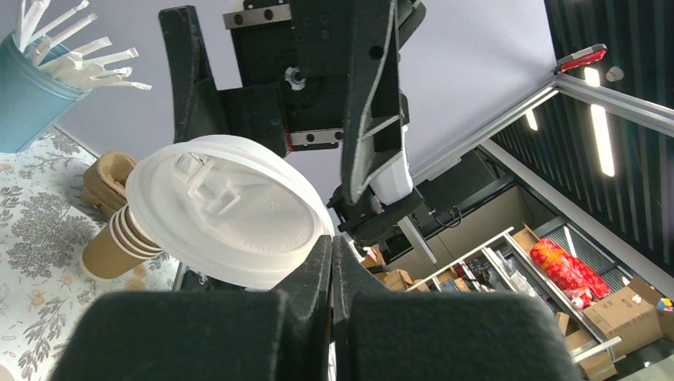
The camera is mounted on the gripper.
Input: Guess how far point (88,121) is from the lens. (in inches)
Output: It's 27.7 inches away.
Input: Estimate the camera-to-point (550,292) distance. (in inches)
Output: Looks like 148.0 inches.
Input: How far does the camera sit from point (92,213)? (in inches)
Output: Depth: 23.0 inches.
